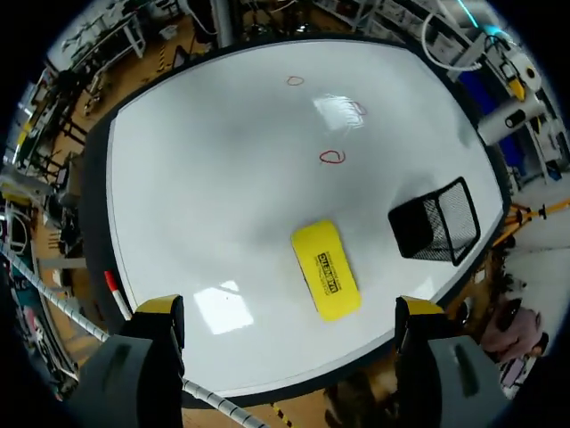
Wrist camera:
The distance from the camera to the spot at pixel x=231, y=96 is 0.25 m.
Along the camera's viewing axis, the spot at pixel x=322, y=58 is 0.28 m out.
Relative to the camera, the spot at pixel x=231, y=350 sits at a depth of 0.19 m.
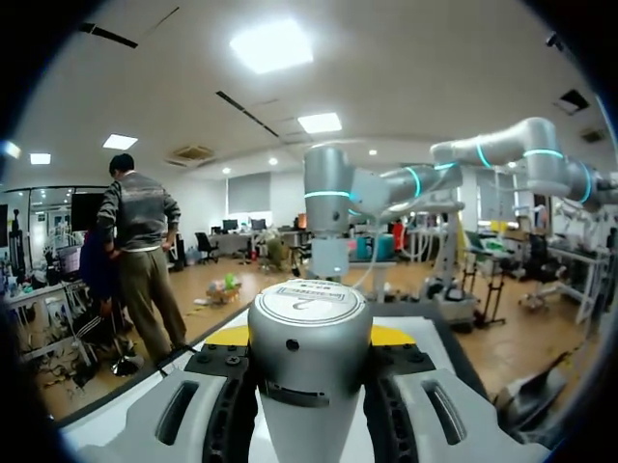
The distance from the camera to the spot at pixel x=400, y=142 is 3.44 m.
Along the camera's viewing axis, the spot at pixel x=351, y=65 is 1.50 m out.
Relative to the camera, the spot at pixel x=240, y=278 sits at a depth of 3.66 m.
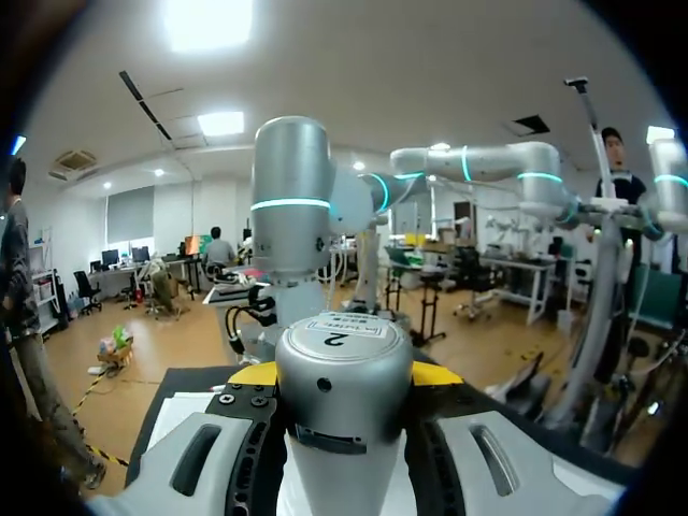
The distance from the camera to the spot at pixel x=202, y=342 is 2.04 m.
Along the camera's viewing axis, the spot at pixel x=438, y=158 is 0.53 m out.
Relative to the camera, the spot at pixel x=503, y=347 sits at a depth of 1.75 m.
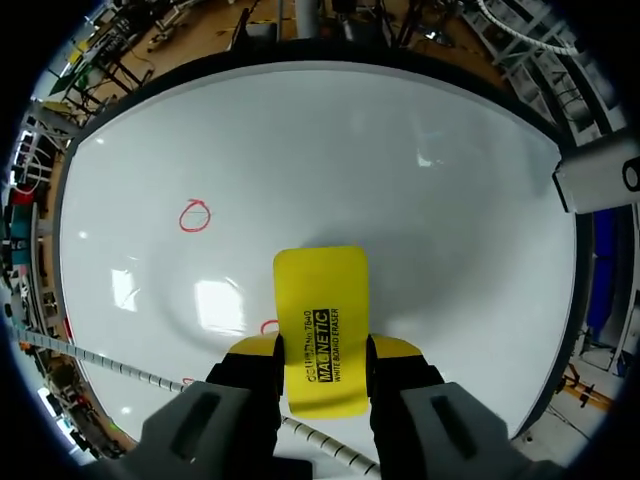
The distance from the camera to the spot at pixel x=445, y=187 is 0.14 m.
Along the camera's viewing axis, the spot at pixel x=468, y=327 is 0.14 m out.
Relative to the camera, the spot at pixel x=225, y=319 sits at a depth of 0.14 m.
